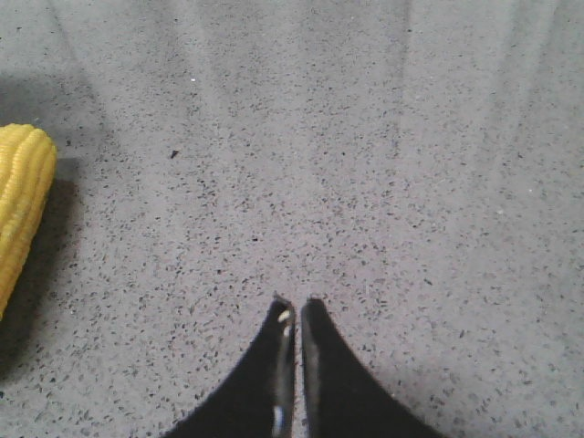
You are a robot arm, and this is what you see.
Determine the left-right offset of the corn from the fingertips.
14.8 cm left
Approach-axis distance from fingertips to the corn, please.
roughly 15.1 cm
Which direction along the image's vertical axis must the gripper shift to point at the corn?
up
